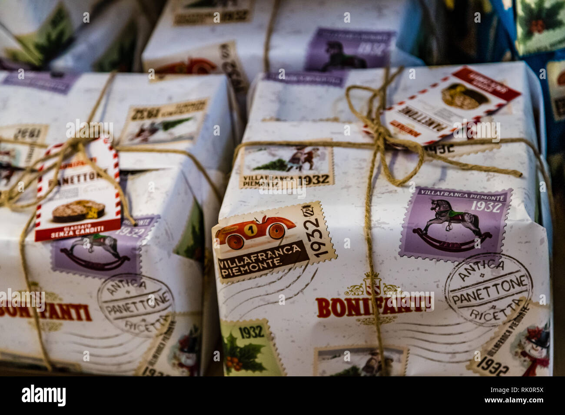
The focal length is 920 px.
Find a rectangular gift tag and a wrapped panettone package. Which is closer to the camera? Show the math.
Rectangular gift tag: at (447, 106), depth ≈ 59.8 cm
Wrapped panettone package: at (415, 231), depth ≈ 51.6 cm
Comparison: 51.6 < 59.8
Answer: wrapped panettone package
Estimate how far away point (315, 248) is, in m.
0.52
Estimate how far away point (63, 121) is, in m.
0.65
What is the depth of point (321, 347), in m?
0.55
